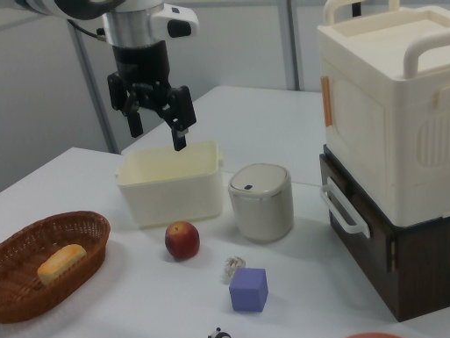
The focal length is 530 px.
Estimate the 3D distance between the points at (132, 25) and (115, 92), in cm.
15.2
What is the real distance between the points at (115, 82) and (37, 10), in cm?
17.5
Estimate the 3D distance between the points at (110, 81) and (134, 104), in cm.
4.9
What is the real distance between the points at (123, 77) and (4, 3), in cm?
17.0
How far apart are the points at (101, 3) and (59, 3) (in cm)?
4.7
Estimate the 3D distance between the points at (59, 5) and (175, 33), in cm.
16.6
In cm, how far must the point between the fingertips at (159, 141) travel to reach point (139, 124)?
4.8
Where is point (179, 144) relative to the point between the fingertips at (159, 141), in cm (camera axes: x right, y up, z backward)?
3.9, -0.8, 3.4
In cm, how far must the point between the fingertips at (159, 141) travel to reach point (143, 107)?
6.5
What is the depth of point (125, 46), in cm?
74.0
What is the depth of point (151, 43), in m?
0.74
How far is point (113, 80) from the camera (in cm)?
81.9
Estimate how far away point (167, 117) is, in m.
0.80
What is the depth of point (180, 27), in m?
0.73
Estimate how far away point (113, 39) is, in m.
0.72
